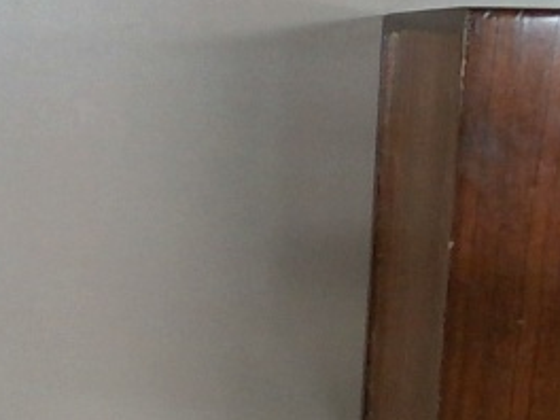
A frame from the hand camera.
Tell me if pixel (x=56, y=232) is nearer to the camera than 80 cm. yes
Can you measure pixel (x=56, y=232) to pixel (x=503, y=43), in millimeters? The distance is about 366 mm.
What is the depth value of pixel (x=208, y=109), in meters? Close to 0.603 m.
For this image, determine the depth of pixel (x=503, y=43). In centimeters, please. That's 39.4 cm.
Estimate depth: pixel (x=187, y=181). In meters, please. Estimated at 0.613 m.
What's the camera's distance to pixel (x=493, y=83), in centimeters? 39.8 cm from the camera.
